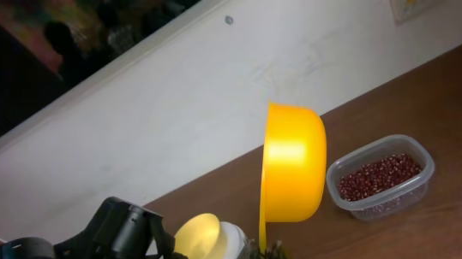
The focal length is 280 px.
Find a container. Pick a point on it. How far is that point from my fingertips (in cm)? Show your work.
Where the fingertips would meet: at (267, 255), depth ≈ 9.5 cm
Container: at (389, 201), depth ≈ 42.8 cm
Ahead = object depth - fingertip depth = 42.8 - 9.5 = 33.3 cm
Right of the fingertips ≈ 18.7 cm
Down from the fingertips ≈ 3.9 cm
Straight-line distance = sqrt(ahead^2 + right^2 + down^2) = sqrt(33.3^2 + 18.7^2 + 3.9^2) = 38.4 cm
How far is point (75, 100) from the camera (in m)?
0.697
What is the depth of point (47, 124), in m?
0.724
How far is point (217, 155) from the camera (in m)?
0.824
